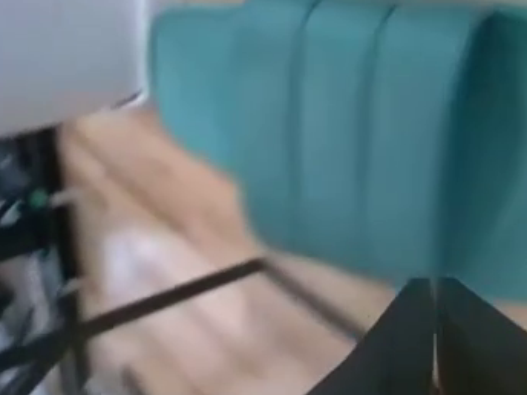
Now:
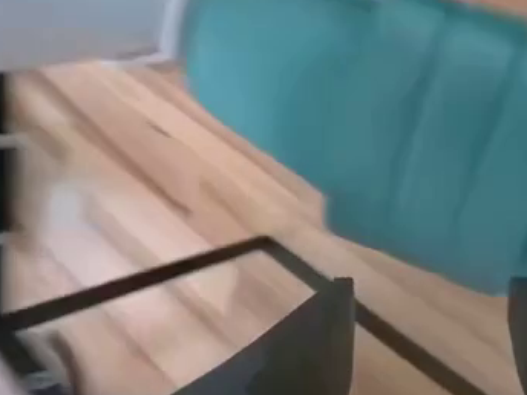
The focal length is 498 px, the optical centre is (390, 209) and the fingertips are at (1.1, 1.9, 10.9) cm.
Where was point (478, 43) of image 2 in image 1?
[340, 25]
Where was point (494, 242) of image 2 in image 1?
[403, 238]
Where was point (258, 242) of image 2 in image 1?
[254, 265]
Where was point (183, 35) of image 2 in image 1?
[156, 77]
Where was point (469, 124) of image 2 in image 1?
[350, 113]
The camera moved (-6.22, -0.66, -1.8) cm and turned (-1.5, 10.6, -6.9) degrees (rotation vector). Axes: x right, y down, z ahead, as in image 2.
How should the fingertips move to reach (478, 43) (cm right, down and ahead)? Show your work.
Match in image 1: (340, 25)
Lens distortion: small
With the camera's turn undone = (340, 25) rotated by (1.5, -10.6, 6.9) degrees = (268, -7)
Disparity in x = 268 − 478 = -210 px
Pixels from centre = 268 − 390 = -122 px
Depth = (focal length × move right − pixels from centre × move ahead) ÷ disparity = (498 × (-6.22) − (-122) × (-1.8)) ÷ (-210) = (-3097.56 − 219.6) ÷ (-210) = -3317.16 ÷ (-210) = 15.8 cm
Right of the camera = (x − centre x) × depth ÷ focal length = (478 − 390) × 15.8 ÷ 498 = 2.8 cm
Down from the camera = (y − centre y) × depth ÷ focal length = (43 − 209) × 15.8 ÷ 498 = -5.3 cm
Offset = (right, down, depth) − fingertips = (2.8, -5.3, 15.8) − (1.1, 1.9, 10.9) = (1.7, -7.2, 4.9) cm
Is that point where the fingertips would close? no
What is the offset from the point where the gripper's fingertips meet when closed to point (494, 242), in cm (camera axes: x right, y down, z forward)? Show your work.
Match in image 1: (403, 238)
Lens distortion: small
With the camera's turn undone = (403, 238) rotated by (1.5, -10.6, 6.9) degrees = (308, 221)
Disparity in x = 308 − 494 = -186 px
Pixels from centre = 308 − 390 = -82 px
Depth = (focal length × move right − pixels from centre × move ahead) ÷ disparity = (498 × (-6.22) − (-82) × (-1.8)) ÷ (-186) = (-3097.56 − 147.6) ÷ (-186) = -3245.16 ÷ (-186) = 17.4 cm
Right of the camera = (x − centre x) × depth ÷ focal length = (494 − 390) × 17.4 ÷ 498 = 3.6 cm
Down from the camera = (y − centre y) × depth ÷ focal length = (242 − 209) × 17.4 ÷ 498 = 1.2 cm
Offset = (right, down, depth) − fingertips = (3.6, 1.2, 17.4) − (1.1, 1.9, 10.9) = (2.5, -0.7, 6.5) cm
Is that point where the fingertips would close? no
